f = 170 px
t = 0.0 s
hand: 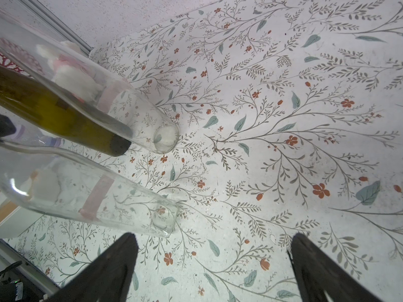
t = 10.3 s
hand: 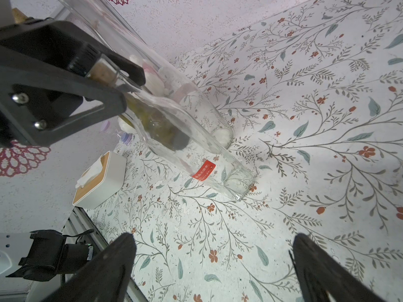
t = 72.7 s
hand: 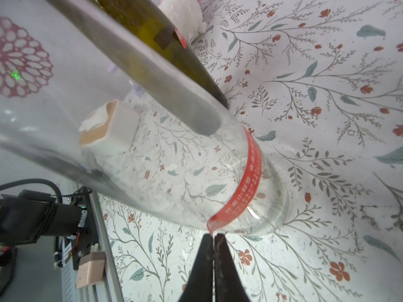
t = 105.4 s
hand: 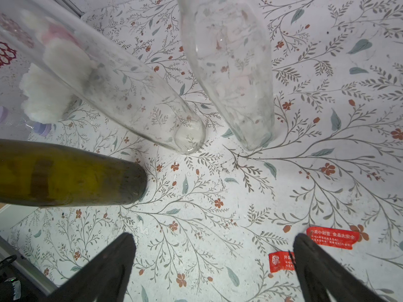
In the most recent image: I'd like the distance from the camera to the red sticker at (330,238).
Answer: 204 mm.
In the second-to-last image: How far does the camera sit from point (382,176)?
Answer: 148 mm.
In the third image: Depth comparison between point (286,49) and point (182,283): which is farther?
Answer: Point (286,49).
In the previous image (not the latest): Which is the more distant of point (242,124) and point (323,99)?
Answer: Point (242,124).
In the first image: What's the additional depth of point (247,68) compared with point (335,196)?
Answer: 133 mm.
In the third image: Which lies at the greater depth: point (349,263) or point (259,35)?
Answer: Point (259,35).
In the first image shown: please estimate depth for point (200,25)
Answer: 464 mm.
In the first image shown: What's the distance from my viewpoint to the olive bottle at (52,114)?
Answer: 311 mm.
